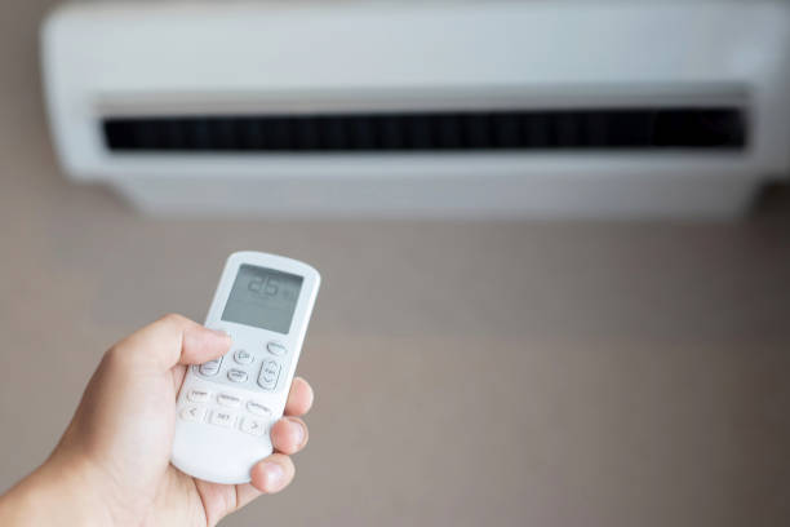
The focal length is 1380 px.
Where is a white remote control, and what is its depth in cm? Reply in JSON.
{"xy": [247, 368], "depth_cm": 88.6}
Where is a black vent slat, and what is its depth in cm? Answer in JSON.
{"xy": [433, 133], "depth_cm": 114.1}
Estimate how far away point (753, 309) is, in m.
1.184
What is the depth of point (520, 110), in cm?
110.4
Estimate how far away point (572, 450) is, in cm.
116.7
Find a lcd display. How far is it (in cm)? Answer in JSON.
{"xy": [262, 299], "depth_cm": 90.8}
